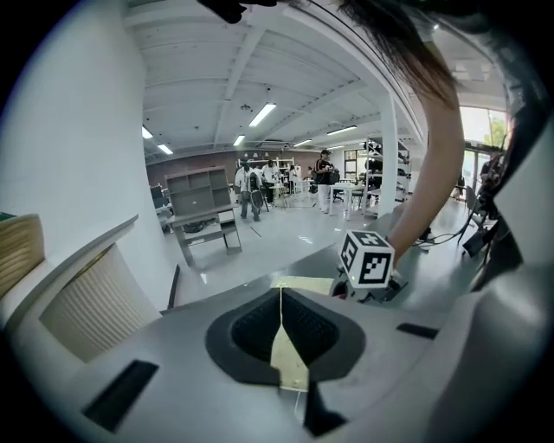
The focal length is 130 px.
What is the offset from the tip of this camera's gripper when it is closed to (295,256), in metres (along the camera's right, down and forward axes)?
(0.244, 0.435, 1.696)

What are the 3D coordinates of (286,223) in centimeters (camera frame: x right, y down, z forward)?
(18.8, 3.3, 297.8)

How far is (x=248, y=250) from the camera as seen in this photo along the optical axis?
2029 mm

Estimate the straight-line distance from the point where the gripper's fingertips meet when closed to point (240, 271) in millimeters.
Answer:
1661

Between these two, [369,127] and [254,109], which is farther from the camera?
[369,127]

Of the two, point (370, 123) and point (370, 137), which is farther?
point (370, 123)

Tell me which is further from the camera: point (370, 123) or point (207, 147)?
point (207, 147)

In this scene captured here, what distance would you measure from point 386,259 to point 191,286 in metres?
1.82

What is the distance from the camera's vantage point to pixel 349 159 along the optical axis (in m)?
4.60

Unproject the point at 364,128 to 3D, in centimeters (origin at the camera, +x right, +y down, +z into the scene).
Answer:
(317.7, -343.7, 362.5)

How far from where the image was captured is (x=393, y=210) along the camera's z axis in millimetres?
2311

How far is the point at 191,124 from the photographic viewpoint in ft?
8.73

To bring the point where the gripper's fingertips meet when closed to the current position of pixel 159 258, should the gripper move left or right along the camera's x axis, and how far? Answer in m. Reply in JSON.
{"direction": "left", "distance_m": 1.298}

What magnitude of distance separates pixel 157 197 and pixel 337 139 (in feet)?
20.31

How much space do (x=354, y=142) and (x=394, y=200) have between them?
360.3 centimetres

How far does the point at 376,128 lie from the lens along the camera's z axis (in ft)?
11.33

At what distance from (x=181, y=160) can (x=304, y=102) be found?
15.299 feet

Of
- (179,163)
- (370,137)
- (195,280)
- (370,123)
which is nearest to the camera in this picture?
(195,280)

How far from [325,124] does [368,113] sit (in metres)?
1.45

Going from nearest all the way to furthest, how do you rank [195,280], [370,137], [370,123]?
1. [195,280]
2. [370,137]
3. [370,123]

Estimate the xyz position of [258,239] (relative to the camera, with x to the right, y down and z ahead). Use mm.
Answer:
(-357, 313, 2357)

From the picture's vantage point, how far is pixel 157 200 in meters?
2.56

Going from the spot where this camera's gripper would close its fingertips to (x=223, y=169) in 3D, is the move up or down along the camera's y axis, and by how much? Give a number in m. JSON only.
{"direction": "up", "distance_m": 0.855}

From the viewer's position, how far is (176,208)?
5.449 feet

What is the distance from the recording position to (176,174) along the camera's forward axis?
151.7 cm

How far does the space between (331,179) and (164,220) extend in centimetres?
464.6

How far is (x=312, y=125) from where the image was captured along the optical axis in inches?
151.18
